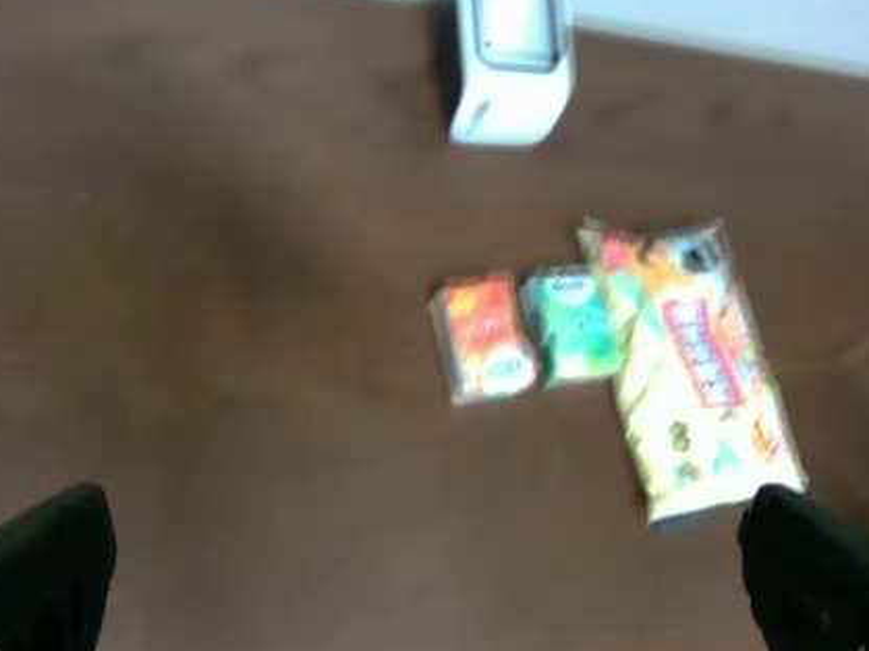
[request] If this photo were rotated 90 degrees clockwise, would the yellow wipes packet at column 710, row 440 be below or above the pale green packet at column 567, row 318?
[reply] Below
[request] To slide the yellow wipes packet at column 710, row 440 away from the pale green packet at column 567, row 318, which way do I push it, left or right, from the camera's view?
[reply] Right
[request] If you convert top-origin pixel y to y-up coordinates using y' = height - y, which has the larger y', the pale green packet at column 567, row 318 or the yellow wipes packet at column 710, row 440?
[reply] The pale green packet
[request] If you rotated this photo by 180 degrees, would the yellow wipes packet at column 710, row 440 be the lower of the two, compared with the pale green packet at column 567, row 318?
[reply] No
